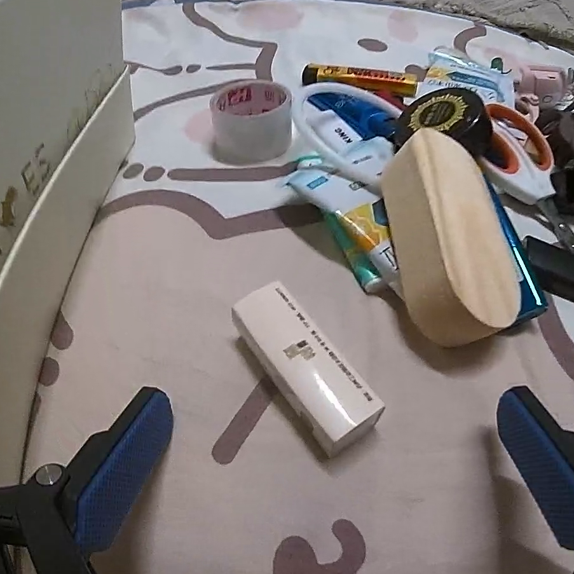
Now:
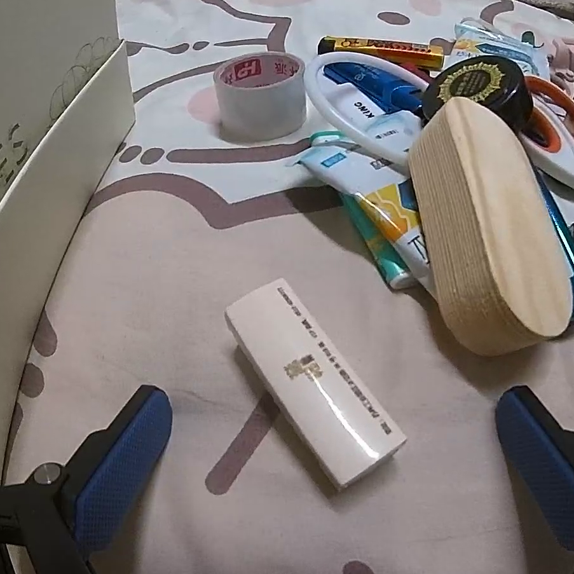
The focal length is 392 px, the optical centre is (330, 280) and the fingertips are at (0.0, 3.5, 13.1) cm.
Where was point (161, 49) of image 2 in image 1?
[157, 70]
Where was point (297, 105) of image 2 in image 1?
[284, 131]
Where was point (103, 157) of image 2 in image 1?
[109, 174]
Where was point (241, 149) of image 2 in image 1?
[234, 169]
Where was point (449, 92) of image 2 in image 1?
[419, 121]
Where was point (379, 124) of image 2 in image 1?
[357, 149]
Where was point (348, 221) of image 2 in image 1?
[329, 235]
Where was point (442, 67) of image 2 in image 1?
[414, 95]
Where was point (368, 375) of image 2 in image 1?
[351, 358]
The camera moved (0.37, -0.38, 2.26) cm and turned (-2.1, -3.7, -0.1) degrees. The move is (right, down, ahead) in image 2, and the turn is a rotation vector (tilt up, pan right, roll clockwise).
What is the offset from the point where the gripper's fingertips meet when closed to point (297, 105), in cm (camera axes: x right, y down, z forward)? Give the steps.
Same point in image 1: (284, 131)
Lens distortion: too large to triangulate
Depth by eye ~ 16.4 cm
Right of the camera ~ -1.5 cm
Down from the camera ~ -7.9 cm
Offset = (right, down, depth) - fingertips = (-1.5, -7.9, 16.4) - (0.0, 3.5, 13.1) = (-1.5, -11.4, 3.3) cm
Between the fingers? no
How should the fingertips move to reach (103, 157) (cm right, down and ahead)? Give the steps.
Same point in image 1: (109, 174)
Lens distortion: too large to triangulate
Depth by eye ~ 15.2 cm
Right of the camera ~ -10.5 cm
Down from the camera ~ -5.6 cm
Offset = (right, down, depth) - fingertips = (-10.5, -5.6, 15.2) - (0.0, 3.5, 13.1) = (-10.5, -9.1, 2.1) cm
Between the fingers? no
